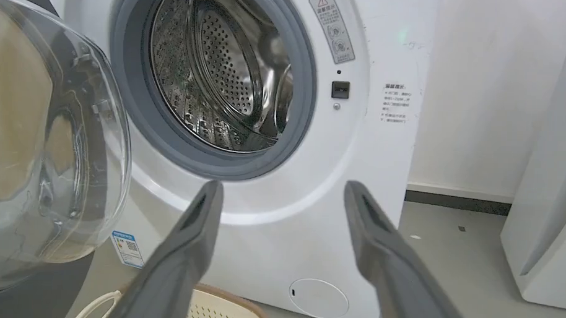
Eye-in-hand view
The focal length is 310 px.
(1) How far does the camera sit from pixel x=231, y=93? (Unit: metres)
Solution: 0.864
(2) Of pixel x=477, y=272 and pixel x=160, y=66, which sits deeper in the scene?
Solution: pixel x=477, y=272
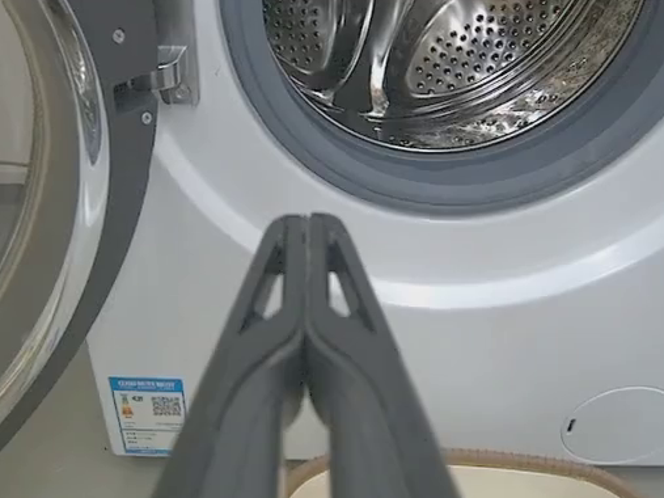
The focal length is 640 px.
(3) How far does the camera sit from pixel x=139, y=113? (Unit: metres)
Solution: 0.392
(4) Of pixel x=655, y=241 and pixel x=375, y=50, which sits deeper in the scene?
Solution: pixel x=375, y=50
